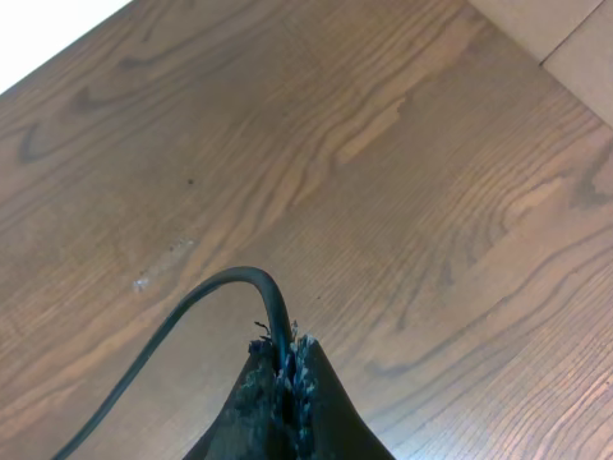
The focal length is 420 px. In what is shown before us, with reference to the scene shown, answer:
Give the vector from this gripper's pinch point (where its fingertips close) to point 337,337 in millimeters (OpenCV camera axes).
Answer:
(40, 81, 352)

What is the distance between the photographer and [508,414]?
43.8 cm

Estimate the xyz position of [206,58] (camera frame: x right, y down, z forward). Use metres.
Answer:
(-0.126, -0.216, 0.511)

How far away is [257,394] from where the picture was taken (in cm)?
7.3

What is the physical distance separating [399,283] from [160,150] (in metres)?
0.316

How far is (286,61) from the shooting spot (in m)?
0.513

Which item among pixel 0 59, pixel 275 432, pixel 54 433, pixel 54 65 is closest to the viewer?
pixel 275 432

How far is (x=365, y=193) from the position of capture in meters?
0.481

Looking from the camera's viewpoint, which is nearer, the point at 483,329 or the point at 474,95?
the point at 483,329

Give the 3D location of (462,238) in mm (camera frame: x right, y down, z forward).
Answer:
(174, 9, 475)

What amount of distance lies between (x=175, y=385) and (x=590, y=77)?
1.889 ft

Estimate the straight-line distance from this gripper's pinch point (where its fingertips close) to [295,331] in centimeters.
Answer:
35.7

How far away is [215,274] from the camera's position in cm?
45.4

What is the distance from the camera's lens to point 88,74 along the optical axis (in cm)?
50.0

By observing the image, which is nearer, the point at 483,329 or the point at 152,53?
the point at 483,329

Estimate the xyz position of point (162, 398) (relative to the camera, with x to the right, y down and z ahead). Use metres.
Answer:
(-0.151, 0.177, 0.426)

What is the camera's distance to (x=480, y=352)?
1.477 feet

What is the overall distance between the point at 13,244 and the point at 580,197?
2.139 ft

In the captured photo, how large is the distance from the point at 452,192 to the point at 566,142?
0.151m

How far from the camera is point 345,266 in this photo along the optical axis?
1.519 ft

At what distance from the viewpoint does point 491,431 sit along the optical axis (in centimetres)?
43.4

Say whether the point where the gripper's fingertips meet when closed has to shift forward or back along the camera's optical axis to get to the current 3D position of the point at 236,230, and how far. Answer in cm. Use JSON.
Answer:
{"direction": "forward", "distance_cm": 37.2}

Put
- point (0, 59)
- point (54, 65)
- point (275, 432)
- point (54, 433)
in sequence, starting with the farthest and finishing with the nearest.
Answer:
point (54, 65), point (0, 59), point (54, 433), point (275, 432)

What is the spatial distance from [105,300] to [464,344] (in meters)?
0.392

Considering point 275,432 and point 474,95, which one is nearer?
point 275,432

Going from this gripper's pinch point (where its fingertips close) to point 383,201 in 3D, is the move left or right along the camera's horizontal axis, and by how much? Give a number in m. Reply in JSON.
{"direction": "right", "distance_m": 0.094}

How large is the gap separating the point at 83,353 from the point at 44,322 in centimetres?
5.8
